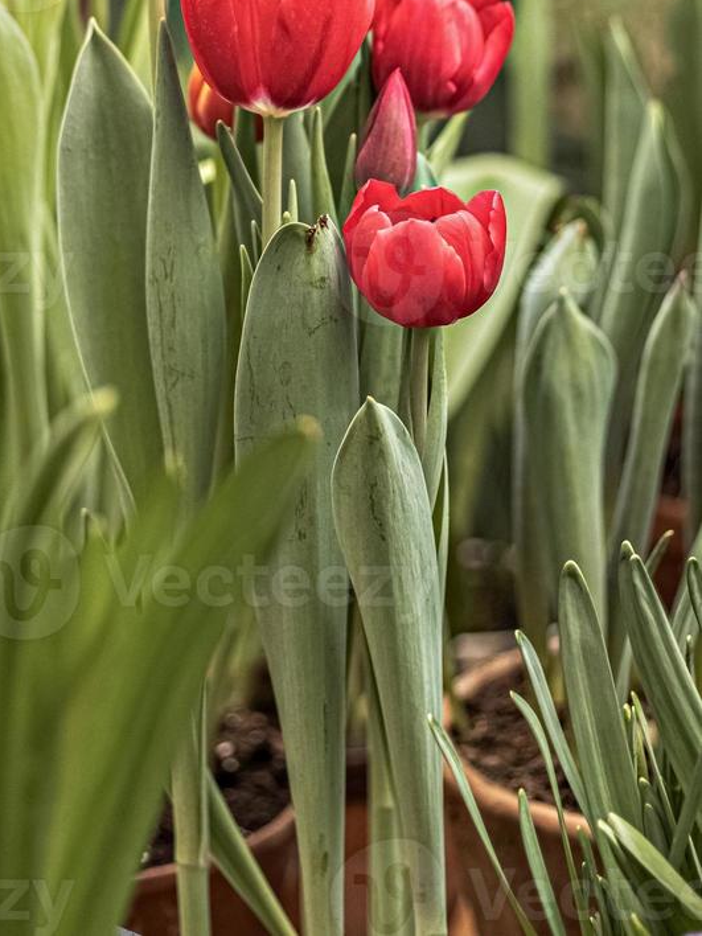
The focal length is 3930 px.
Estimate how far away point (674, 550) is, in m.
1.754
